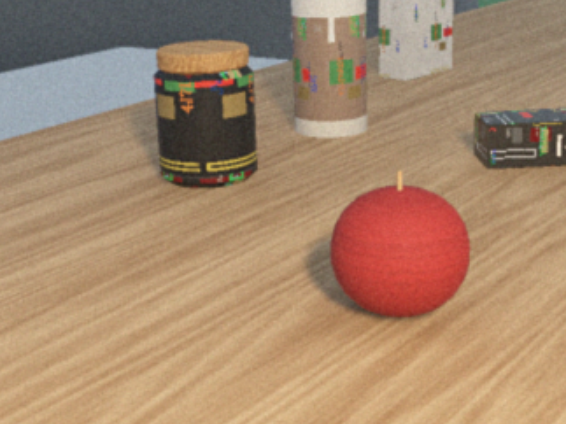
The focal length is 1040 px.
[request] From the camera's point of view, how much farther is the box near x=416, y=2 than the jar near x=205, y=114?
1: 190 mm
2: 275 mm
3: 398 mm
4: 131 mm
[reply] 3
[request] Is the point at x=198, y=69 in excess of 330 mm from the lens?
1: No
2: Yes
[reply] 2
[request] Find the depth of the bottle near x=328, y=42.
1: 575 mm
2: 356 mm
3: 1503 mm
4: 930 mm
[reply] 4
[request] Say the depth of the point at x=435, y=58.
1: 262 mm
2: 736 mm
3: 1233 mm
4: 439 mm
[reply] 3
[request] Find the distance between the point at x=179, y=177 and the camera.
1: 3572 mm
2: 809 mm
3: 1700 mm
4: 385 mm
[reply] 2
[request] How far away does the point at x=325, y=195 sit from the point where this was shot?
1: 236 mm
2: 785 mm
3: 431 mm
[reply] 2
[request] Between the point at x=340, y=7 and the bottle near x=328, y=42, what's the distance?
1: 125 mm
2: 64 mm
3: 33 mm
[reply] 3
